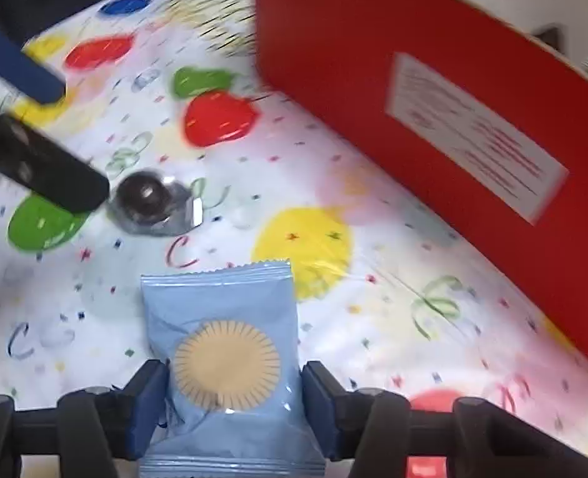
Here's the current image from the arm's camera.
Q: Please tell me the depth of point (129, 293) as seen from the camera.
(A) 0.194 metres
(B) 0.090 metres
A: (A)
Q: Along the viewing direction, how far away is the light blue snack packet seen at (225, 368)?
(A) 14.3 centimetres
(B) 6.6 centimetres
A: (A)
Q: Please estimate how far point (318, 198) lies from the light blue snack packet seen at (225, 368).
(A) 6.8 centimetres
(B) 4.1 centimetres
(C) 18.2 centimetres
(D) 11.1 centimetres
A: (D)
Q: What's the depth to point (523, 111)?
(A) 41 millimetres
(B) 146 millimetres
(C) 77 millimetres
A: (B)
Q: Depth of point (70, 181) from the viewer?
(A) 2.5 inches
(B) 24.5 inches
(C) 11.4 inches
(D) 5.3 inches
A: (D)
